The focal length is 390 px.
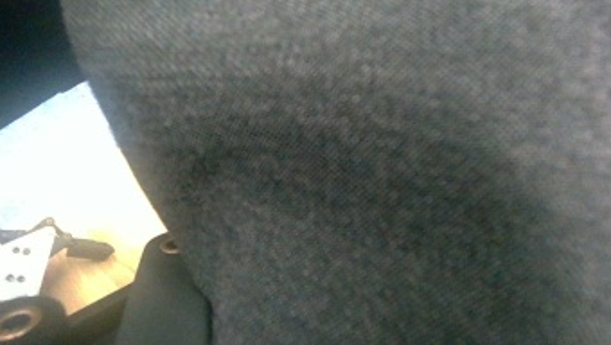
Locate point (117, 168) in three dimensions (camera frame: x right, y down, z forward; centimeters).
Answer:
(-23.0, -0.6, 46.9)

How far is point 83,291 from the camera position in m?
0.389

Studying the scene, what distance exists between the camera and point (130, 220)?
431mm

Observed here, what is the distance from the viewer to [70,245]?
0.381 meters

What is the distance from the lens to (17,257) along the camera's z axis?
29.1 centimetres

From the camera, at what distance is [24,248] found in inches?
11.71

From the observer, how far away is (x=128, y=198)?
44.6 cm

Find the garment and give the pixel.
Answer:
(414, 164)

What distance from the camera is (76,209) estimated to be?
0.438 m

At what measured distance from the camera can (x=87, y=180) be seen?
1.505 feet

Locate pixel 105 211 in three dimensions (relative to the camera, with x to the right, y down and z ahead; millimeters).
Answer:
(-229, 44, 437)

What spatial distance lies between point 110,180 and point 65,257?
9.8cm
